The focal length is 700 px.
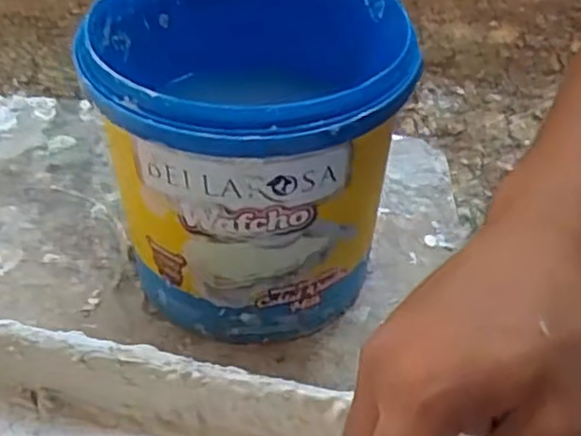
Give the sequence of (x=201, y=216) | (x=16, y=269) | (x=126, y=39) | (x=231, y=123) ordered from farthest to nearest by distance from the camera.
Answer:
(x=16, y=269) → (x=126, y=39) → (x=201, y=216) → (x=231, y=123)

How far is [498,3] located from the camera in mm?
2109

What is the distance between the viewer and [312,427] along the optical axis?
312mm

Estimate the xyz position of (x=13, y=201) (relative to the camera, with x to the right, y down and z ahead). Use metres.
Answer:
(-0.192, -0.011, 0.484)

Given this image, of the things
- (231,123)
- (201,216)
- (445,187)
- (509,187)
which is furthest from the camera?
(445,187)

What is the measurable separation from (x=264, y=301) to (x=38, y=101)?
0.308 metres

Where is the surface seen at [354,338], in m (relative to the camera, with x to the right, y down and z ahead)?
(0.037, 0.070, 0.403)

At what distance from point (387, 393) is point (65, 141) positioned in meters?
0.398

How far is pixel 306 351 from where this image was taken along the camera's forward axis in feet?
1.297

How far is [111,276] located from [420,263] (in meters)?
0.196

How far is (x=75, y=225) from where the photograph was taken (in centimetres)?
46.9

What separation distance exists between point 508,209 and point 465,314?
51 mm

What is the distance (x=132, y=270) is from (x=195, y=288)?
82 millimetres

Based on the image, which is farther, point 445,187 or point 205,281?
point 445,187

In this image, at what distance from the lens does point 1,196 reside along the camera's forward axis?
19.16 inches

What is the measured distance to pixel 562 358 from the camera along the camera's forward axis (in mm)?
205

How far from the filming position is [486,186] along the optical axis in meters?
1.533

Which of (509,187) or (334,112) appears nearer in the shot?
(509,187)

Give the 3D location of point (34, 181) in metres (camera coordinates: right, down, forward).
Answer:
(-0.184, -0.026, 0.502)

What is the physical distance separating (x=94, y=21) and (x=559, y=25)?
197.0 cm

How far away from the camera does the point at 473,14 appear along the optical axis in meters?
2.047

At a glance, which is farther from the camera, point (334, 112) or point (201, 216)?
point (201, 216)

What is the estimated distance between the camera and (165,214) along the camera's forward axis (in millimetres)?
345
